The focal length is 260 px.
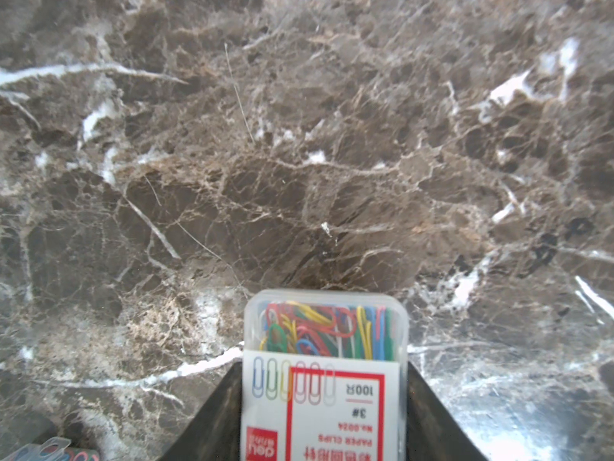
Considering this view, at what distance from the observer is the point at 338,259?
0.130 metres

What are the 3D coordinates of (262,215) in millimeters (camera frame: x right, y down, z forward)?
(-23, -7, 136)

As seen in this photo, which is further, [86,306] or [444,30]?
[86,306]

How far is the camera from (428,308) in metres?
0.123

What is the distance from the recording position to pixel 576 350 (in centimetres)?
11.3

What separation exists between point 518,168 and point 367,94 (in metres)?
0.079

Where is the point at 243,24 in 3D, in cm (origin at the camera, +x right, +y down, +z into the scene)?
(-3.3, -10.1, 13.7)

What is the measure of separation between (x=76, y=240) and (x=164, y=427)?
109 millimetres

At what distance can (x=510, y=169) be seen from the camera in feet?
0.384

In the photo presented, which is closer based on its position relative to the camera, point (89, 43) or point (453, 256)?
point (453, 256)

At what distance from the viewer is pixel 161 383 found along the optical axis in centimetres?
14.5

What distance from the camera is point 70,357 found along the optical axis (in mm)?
154

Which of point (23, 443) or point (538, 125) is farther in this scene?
point (23, 443)

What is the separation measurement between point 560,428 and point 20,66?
33.6 centimetres

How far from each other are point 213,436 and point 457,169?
5.27 inches

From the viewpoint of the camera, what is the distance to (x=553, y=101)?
114 millimetres

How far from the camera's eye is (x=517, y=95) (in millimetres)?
116
